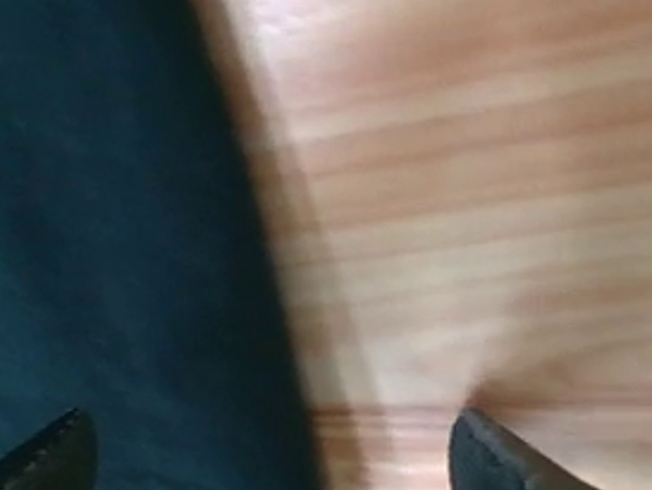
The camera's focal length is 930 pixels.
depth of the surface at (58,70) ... 13.3 cm
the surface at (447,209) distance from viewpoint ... 12.8 cm
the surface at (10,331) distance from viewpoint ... 16.3 cm
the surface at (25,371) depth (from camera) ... 16.8 cm
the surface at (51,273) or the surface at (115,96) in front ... the surface at (115,96)
